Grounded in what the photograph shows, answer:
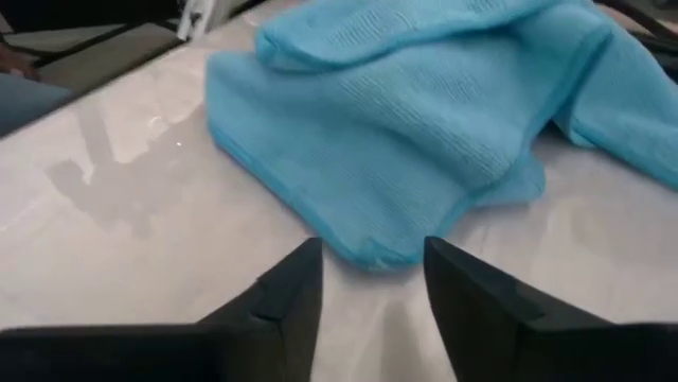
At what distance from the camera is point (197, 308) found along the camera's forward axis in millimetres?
114

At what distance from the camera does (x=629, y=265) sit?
5.62 inches

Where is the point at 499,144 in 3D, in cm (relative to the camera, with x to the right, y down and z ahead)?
(5.9, -1.8, 12.6)

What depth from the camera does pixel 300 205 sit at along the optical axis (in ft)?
0.452

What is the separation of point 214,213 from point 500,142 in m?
0.114

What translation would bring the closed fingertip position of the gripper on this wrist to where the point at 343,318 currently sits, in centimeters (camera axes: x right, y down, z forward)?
(-0.9, 2.4, 0.7)

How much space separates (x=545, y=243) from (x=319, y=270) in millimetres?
105

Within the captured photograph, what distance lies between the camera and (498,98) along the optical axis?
0.450 feet

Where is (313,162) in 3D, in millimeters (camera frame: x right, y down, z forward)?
(-11, -12, 142)

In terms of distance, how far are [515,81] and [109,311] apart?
0.563 ft

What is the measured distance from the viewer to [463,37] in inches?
5.65

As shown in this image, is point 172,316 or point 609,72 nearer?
point 172,316

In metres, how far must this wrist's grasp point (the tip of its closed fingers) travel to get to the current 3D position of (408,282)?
0.028

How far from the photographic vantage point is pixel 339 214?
132 millimetres

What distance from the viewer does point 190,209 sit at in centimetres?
14.0

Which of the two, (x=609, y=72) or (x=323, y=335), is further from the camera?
(x=609, y=72)

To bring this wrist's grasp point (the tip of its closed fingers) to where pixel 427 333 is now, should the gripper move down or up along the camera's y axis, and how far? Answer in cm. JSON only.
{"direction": "down", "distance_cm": 2.9}

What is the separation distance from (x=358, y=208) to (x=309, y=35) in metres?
0.076

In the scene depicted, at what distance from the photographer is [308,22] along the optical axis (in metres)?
0.150

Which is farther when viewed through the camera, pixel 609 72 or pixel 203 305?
pixel 609 72

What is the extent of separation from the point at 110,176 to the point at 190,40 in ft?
0.425

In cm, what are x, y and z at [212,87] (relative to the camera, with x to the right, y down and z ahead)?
(-6.1, -5.1, 16.5)

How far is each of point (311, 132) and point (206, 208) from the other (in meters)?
0.054

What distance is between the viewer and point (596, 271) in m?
0.139

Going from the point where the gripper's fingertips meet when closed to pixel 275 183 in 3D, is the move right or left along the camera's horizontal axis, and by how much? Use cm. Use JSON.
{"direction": "left", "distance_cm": 3.7}
